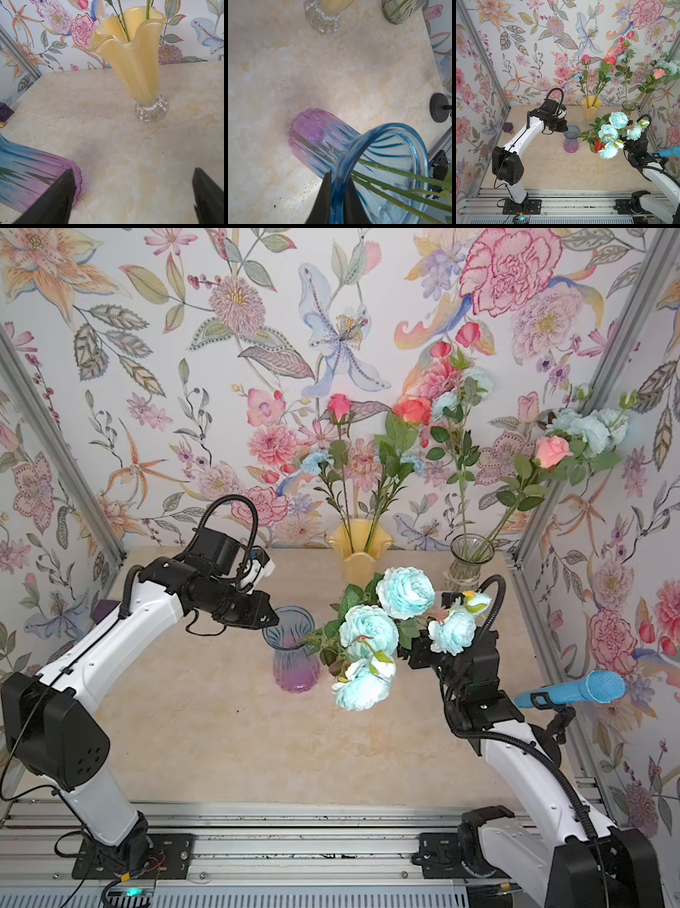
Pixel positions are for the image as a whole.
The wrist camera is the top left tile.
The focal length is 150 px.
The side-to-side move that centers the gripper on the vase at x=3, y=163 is 18.1 centimetres left.
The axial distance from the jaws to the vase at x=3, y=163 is 8.3 centimetres.
